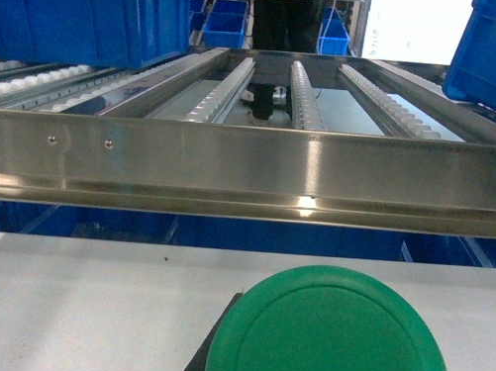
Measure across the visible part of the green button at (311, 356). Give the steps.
Physical size ≈ 3.9 cm
Endpoints: (208, 356), (442, 356)
Apparent size = 442 − 208 = 234 px
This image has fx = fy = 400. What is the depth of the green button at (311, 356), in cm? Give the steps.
Depth = focal length × physical size ÷ apparent size = 400 × 3.9 ÷ 234 = 6.7 cm
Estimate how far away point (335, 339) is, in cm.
6.5
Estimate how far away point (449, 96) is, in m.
0.580
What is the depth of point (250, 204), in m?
0.414
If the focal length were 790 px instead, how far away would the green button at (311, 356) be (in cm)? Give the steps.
Depth = focal length × physical size ÷ apparent size = 790 × 3.9 ÷ 234 = 13.2 cm
